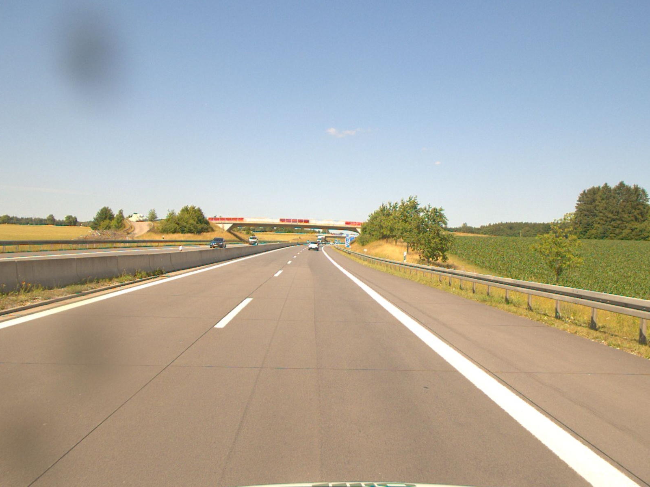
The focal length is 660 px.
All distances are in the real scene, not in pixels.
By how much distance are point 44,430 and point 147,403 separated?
3.44 feet

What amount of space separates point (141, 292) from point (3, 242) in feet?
91.9

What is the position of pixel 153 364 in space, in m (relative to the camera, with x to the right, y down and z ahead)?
(-2.09, 1.41, 8.02)

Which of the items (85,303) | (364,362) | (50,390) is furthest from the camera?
(85,303)

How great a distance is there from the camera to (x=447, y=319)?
1358cm

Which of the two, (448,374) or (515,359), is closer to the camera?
(448,374)

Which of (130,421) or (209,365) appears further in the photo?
(209,365)

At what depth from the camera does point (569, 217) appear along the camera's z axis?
39.1 m

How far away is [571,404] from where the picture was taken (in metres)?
6.36

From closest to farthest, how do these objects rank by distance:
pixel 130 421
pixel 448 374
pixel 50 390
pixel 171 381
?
pixel 130 421 → pixel 50 390 → pixel 171 381 → pixel 448 374

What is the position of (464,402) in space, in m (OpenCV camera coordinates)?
(1.38, 1.51, 6.52)

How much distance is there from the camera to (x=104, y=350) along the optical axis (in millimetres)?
8971

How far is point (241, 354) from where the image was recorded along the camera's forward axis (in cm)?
891

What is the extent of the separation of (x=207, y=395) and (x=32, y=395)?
167cm

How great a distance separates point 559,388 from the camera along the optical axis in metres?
7.07

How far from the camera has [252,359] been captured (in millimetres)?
8558

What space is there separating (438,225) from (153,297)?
6183 centimetres

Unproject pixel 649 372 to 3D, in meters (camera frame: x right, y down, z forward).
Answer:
(4.06, 1.54, 8.19)

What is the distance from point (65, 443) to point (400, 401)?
10.0 ft

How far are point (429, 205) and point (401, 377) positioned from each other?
71099mm

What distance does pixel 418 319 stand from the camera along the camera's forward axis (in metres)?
13.5

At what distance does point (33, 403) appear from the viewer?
241 inches

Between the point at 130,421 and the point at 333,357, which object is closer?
the point at 130,421
